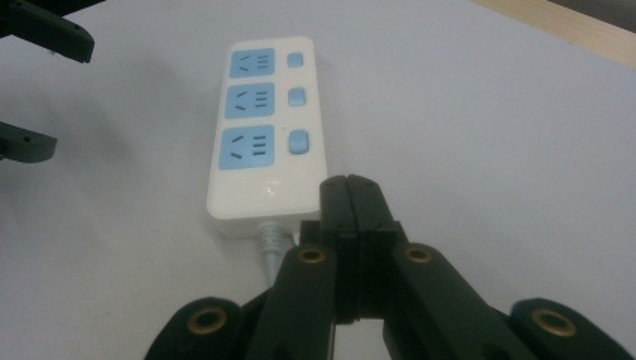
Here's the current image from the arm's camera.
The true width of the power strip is 6.9 cm.
